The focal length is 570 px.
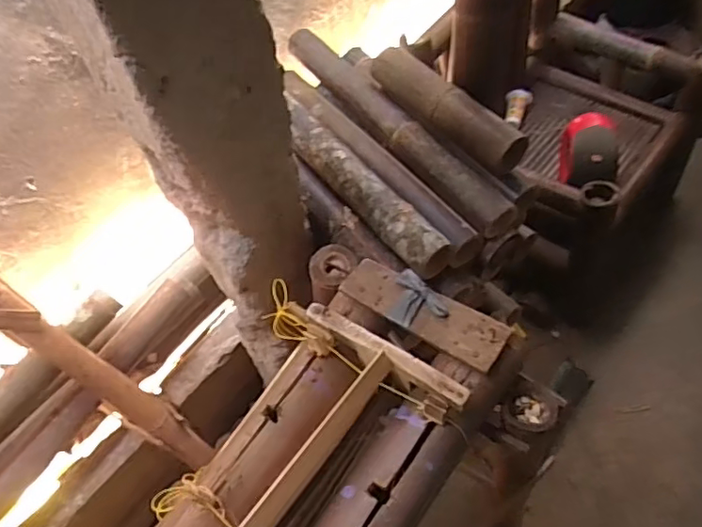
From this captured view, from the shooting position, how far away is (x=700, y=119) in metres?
1.52

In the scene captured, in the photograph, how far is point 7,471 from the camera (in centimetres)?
103.4

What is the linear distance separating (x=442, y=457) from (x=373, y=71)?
701 mm

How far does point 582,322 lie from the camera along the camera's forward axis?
156.7 centimetres

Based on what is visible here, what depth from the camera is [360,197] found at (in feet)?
2.94

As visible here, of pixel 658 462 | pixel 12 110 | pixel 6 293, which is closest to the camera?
pixel 6 293

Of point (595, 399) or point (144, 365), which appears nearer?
point (595, 399)

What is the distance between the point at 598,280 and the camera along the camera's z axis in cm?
155.2

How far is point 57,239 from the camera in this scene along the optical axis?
1.43 meters

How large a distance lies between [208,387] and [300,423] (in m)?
0.75

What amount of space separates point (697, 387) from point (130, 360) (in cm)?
143.0

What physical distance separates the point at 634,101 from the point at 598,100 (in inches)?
3.81

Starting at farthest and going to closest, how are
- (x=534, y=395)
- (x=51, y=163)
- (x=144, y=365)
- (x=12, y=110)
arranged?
(x=144, y=365) > (x=51, y=163) > (x=12, y=110) > (x=534, y=395)

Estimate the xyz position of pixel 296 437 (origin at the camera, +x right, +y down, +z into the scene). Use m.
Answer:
(-0.054, 0.173, 0.571)

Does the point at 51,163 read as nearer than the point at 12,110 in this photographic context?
No

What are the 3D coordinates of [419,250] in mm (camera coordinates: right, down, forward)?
(99, -18, 832)

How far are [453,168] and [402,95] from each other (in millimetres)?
170

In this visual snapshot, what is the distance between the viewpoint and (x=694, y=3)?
189.3 cm

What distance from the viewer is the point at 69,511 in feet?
3.69

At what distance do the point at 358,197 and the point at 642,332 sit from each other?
1085 millimetres

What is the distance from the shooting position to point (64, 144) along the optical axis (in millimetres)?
1311

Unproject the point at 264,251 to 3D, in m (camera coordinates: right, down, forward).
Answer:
(-0.131, -0.018, 0.869)

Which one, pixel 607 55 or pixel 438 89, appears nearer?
pixel 438 89
